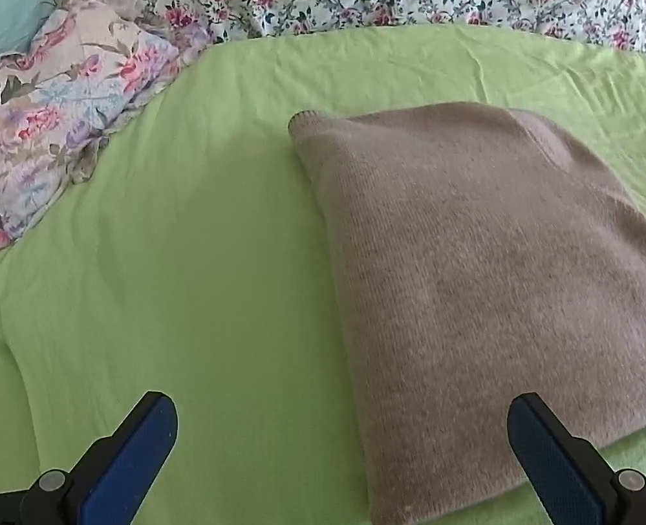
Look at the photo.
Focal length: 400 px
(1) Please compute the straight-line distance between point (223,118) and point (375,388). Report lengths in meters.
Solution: I get 0.363 m.
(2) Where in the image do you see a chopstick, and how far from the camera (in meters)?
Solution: I don't see the chopstick anywhere in the frame.
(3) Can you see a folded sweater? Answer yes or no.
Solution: yes
